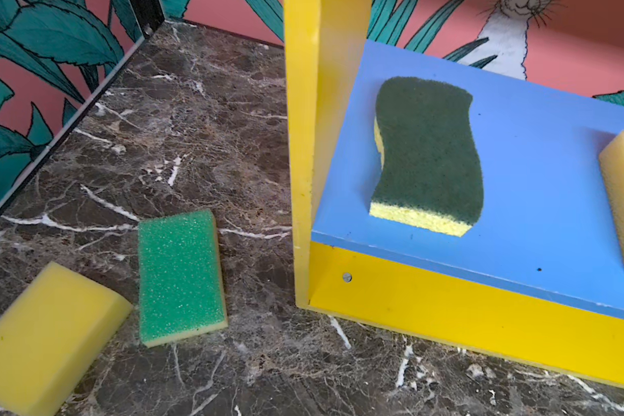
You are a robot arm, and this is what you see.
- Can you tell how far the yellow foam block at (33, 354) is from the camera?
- 26.6 cm
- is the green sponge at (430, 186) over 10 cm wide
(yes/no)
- no
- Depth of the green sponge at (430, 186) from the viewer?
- 21.3 cm
